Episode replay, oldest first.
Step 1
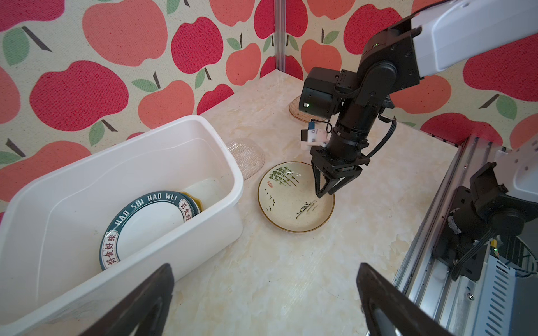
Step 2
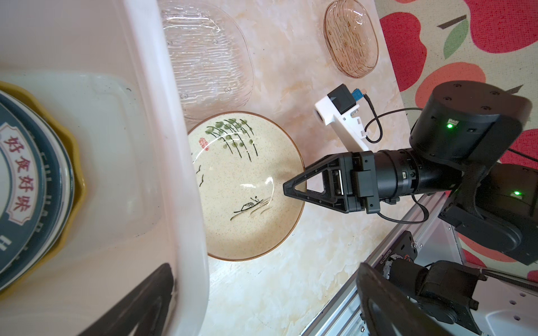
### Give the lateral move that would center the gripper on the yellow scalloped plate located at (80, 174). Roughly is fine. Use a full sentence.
Taken left-right from the claw, the yellow scalloped plate located at (80, 174) is located 18 cm to the left.

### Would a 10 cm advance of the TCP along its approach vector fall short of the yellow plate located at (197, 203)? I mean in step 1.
Yes.

